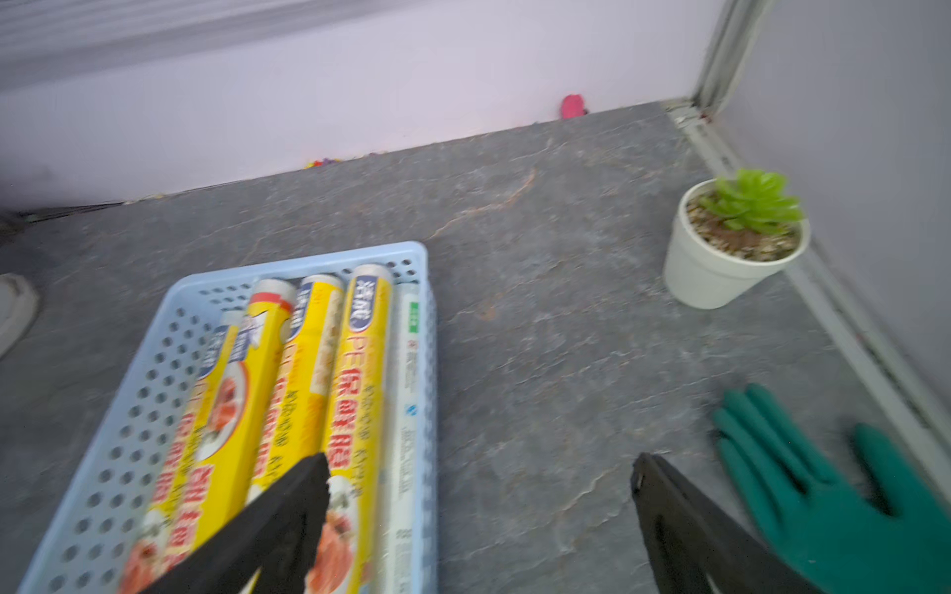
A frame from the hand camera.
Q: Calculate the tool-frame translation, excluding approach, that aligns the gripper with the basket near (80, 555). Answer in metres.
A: 0.276 to the left, then 0.169 down
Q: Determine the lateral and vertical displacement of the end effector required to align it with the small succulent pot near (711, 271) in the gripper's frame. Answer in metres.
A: 0.197 to the right, then 0.025 down
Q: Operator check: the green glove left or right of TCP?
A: right
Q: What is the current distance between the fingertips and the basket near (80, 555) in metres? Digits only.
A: 0.330
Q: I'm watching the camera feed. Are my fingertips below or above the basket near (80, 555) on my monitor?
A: above
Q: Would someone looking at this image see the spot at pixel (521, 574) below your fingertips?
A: yes
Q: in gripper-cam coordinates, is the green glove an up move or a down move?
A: down
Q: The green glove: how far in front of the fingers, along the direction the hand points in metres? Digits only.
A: 0.063
